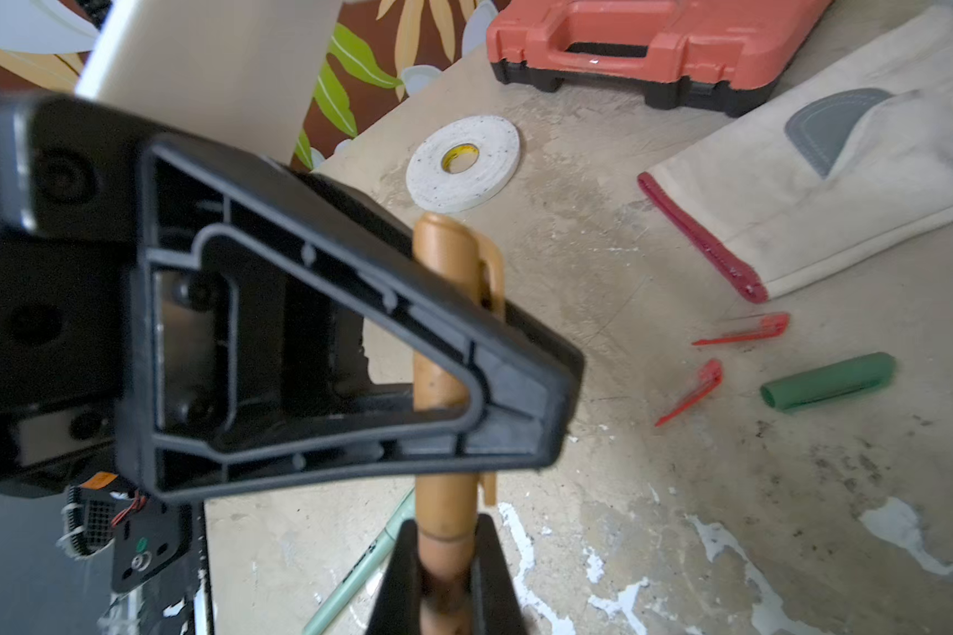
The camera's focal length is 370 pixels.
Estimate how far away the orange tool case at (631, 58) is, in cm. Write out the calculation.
True size: about 25.8 cm
Opposite edges: (488, 58), (793, 58)
Size in pixels = 793 - 488 = 305 px
Distance = focal length * true size / size in pixels = 370 * 25.8 / 305 = 31.3 cm
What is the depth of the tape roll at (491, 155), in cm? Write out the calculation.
True size: about 12.2 cm
Opposite edges: (408, 192), (519, 136)
Size in pixels = sqrt((519 - 408)^2 + (192 - 136)^2) = 124 px
Distance = focal length * true size / size in pixels = 370 * 12.2 / 124 = 36.4 cm
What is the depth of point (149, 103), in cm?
7.8
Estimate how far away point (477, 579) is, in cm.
7.6
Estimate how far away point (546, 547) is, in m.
0.217
